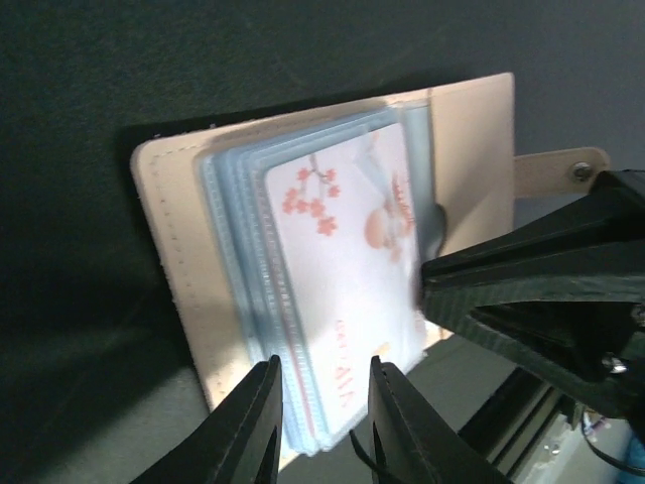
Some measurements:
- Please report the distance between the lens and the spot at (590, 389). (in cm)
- 13.2 cm
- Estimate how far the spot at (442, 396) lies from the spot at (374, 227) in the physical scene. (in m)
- 0.123 m
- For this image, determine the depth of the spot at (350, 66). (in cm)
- 12.3 cm
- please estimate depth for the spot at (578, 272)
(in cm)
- 11.7 cm
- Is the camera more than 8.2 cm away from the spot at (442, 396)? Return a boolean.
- true
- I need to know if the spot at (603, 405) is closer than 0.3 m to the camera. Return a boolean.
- true
